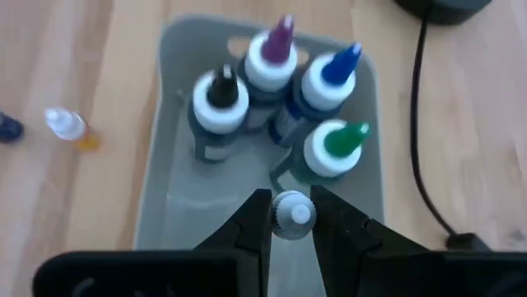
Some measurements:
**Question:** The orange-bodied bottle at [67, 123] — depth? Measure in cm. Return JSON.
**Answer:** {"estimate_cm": 17.0}

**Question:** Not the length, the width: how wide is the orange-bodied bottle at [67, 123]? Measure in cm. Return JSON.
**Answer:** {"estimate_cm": 1.8}

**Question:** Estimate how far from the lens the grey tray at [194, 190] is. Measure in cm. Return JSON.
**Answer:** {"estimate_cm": 20.9}

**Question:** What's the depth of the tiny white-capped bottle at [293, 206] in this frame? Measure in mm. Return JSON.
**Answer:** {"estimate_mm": 98}

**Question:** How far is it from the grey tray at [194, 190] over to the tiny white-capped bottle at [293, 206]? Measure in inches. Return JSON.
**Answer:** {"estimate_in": 5.1}

